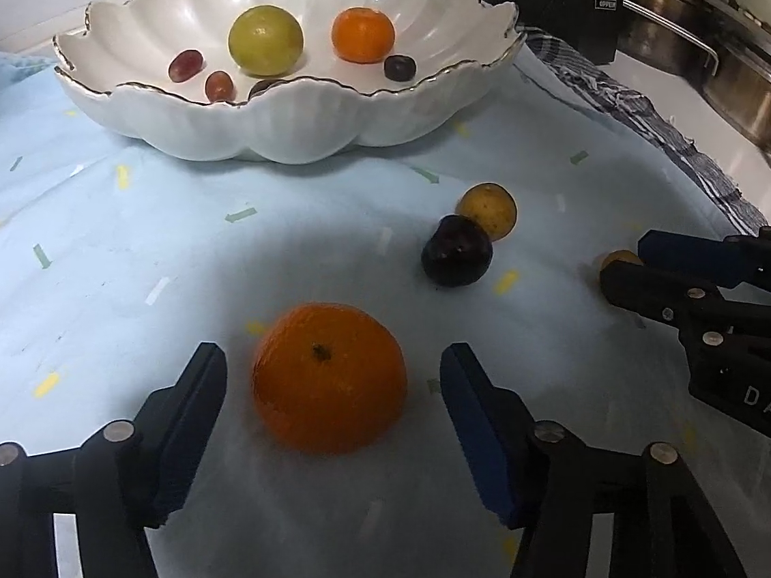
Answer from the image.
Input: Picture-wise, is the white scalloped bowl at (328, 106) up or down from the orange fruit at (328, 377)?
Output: up
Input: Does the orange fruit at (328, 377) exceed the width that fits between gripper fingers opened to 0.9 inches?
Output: yes
